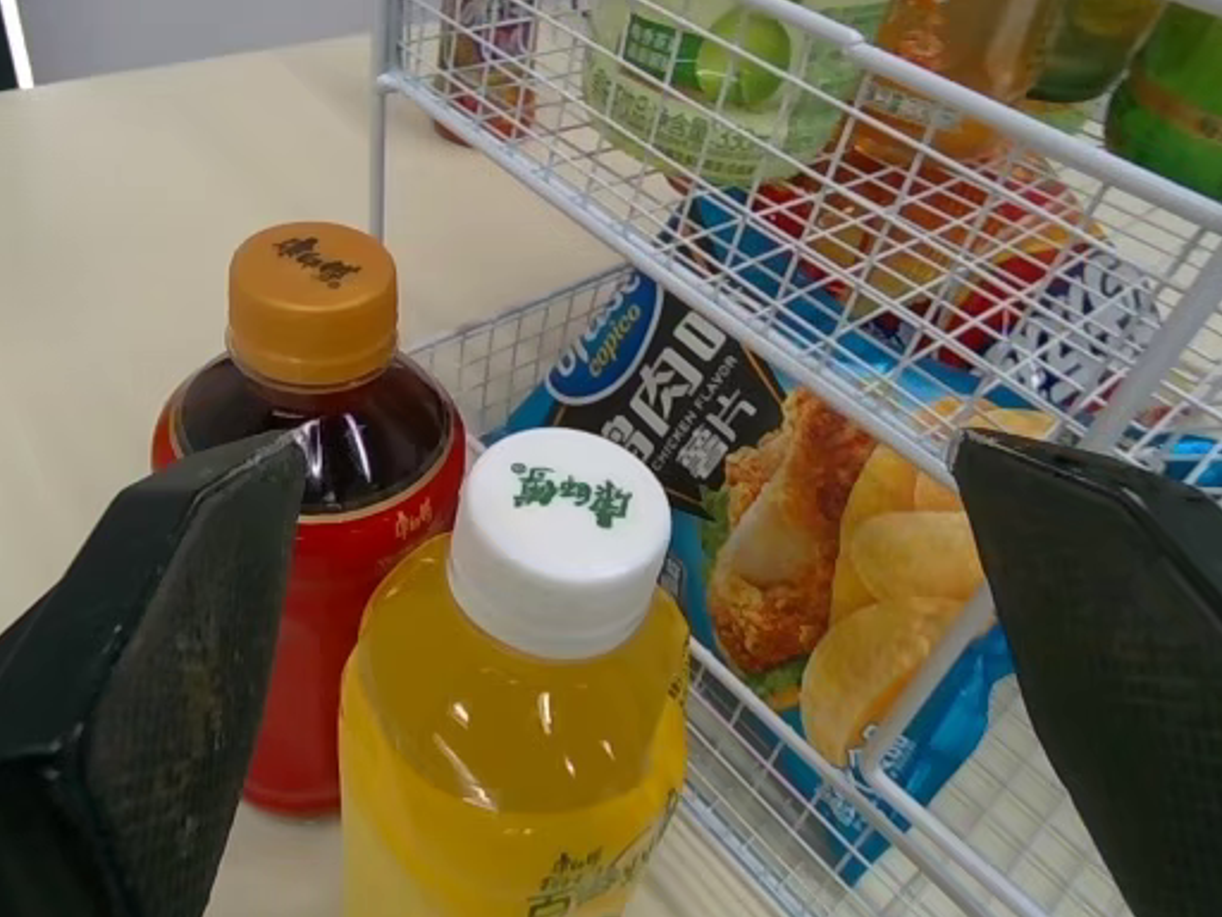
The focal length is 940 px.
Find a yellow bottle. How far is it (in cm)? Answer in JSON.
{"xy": [528, 703], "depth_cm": 13.3}
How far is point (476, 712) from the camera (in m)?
0.134
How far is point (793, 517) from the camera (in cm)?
24.4
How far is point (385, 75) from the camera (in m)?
0.235
